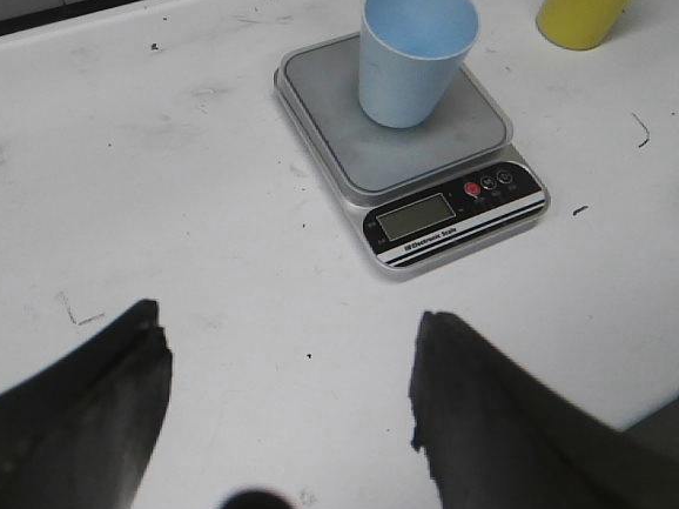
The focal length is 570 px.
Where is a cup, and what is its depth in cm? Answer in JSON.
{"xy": [418, 22], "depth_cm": 40.1}
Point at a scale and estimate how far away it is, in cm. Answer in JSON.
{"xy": [432, 192], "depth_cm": 41.8}
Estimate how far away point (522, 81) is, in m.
0.511
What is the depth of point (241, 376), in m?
0.362
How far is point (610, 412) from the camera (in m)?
0.367
